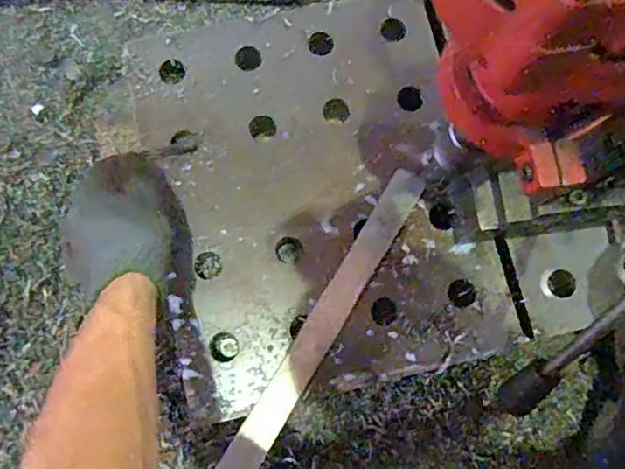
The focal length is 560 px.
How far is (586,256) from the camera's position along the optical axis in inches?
20.60

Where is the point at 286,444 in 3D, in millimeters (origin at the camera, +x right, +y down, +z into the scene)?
(-27, 214, 573)

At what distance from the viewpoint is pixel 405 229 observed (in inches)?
20.65

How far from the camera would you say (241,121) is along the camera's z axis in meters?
0.546

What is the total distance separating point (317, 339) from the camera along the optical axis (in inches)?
19.82

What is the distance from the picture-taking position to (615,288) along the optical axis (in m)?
0.521

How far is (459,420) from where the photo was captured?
0.581m

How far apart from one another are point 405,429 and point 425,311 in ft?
0.476

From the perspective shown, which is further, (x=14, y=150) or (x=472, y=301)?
(x=14, y=150)

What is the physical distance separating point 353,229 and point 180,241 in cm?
16.1

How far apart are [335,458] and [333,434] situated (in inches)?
1.00

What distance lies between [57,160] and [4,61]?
0.444 feet

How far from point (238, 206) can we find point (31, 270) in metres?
0.234

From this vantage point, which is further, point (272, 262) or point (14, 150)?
point (14, 150)

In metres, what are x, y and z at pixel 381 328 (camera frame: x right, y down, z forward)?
(0.063, 0.085, 0.508)

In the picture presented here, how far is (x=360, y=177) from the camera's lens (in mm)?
535

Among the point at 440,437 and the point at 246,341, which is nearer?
the point at 246,341

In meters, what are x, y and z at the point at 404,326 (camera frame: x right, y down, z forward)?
(0.083, 0.083, 0.508)

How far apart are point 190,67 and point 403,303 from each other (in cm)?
30.3

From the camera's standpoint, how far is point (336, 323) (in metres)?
0.505

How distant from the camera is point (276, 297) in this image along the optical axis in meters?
0.513
